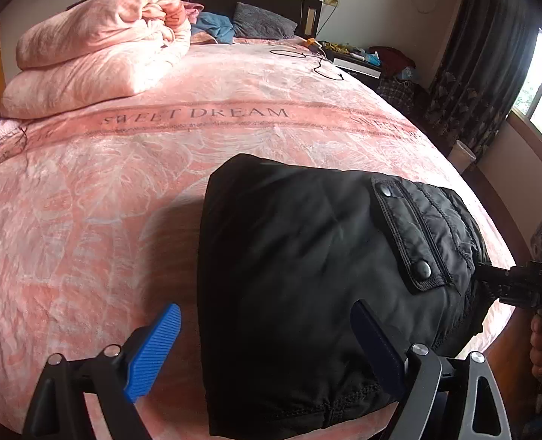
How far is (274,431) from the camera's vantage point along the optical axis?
9.1 centimetres

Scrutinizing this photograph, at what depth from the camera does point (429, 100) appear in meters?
1.86

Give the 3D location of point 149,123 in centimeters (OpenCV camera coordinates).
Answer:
(-23.5, -19.5, 38.0)

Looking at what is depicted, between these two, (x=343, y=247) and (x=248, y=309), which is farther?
(x=343, y=247)

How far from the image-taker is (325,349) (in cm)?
11.6

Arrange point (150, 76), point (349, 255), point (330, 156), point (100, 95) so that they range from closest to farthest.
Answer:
point (349, 255) < point (330, 156) < point (100, 95) < point (150, 76)

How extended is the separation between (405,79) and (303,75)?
152.3 cm

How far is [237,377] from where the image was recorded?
0.361 ft

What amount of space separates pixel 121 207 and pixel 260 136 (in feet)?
0.83

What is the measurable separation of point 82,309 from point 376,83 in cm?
215.9

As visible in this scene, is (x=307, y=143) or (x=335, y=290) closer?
(x=335, y=290)

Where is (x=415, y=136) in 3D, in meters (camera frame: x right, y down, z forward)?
(0.452, -0.272, 0.589)

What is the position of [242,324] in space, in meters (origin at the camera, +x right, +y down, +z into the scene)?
(-0.017, 0.062, 0.127)

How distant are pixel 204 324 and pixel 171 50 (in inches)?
35.73

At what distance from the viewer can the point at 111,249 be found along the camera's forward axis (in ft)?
0.71

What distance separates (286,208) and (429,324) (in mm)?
143

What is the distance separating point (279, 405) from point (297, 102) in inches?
22.82

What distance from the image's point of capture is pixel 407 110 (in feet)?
6.25

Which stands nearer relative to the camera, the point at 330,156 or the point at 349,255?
the point at 349,255

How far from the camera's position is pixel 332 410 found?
0.10 m

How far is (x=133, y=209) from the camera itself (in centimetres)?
25.5

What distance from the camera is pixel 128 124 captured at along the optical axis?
0.37 m

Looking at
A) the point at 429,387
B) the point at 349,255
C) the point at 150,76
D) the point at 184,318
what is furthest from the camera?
the point at 150,76
